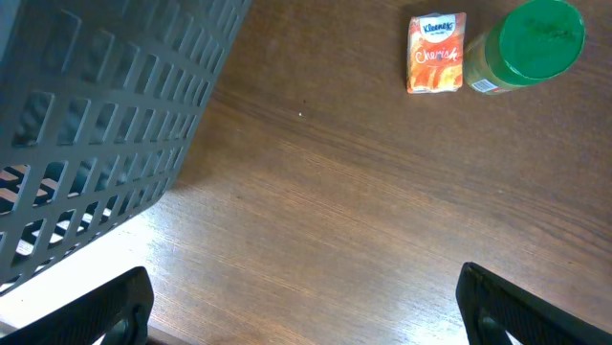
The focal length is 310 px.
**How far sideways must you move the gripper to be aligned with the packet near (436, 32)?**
Something like 13.3 cm to the right.

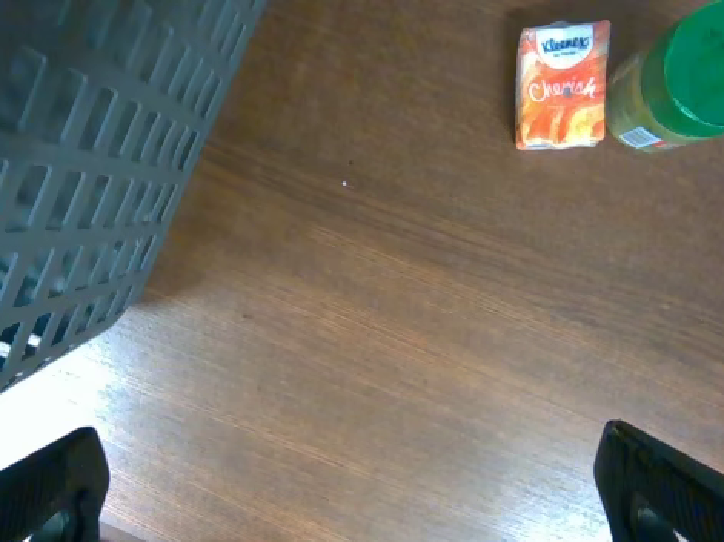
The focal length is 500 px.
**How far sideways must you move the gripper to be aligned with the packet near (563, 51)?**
Something like 13.3 cm to the right.

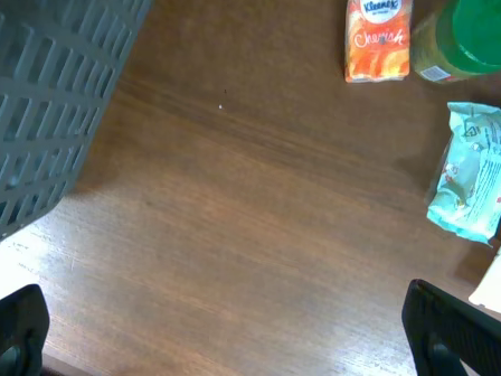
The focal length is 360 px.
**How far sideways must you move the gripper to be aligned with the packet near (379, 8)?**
Something like 13.2 cm to the right.

